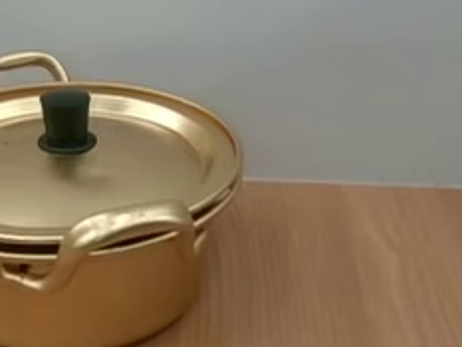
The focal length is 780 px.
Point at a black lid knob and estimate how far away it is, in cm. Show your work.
Location: (66, 108)
Edges: (67, 90), (67, 153)
Apparent size = 153 - 90 = 63 px
Physical size ~ 3.0 cm
Depth = focal length * physical size / apparent size = 780 * 3.0 / 63 = 37.1 cm
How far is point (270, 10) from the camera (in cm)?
45.3
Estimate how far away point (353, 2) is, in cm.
44.8
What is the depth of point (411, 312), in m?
0.384
